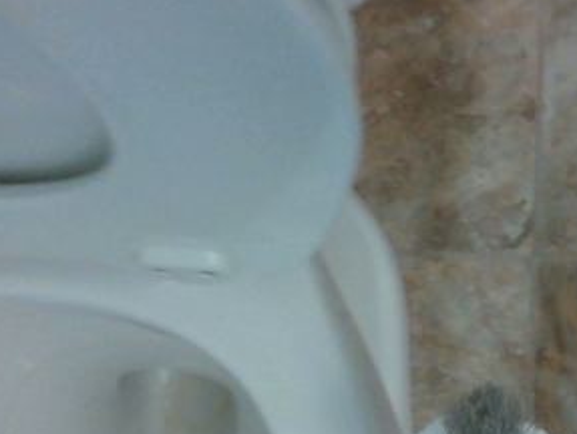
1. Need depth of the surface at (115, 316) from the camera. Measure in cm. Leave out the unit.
55.9
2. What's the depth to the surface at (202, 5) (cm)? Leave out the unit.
29.0
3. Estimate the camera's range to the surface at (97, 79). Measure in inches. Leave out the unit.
13.3
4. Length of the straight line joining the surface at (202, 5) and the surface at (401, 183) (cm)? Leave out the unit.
63.6
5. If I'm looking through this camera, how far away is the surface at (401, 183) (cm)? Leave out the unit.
91.7
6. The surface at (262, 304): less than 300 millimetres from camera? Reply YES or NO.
NO.
